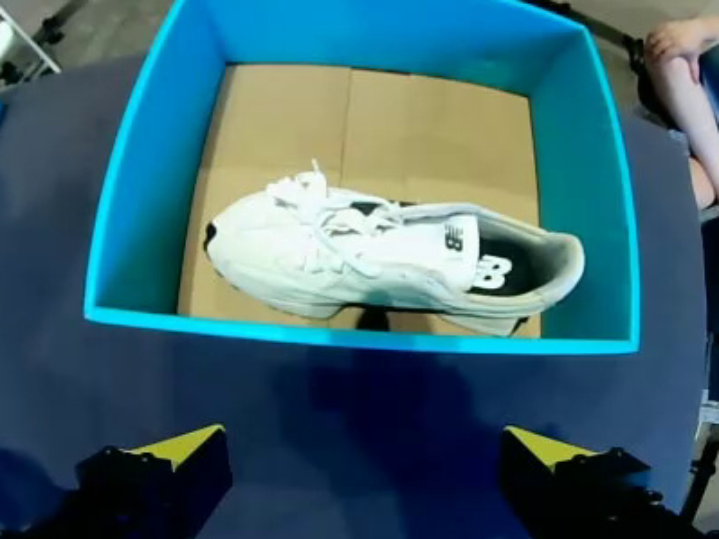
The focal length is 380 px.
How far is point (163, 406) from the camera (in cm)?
31.9
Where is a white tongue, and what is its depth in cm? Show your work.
Position in the image: (442, 247)
Endpoints: (363, 253), (478, 253)
Apparent size = 478 - 363 = 115 px
Real size ~ 7.5 cm
Depth = focal length * real size / apparent size = 380 * 7.5 / 115 = 24.8 cm
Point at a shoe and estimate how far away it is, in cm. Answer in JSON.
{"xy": [310, 247], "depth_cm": 26.0}
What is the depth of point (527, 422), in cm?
34.6
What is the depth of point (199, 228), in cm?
33.5
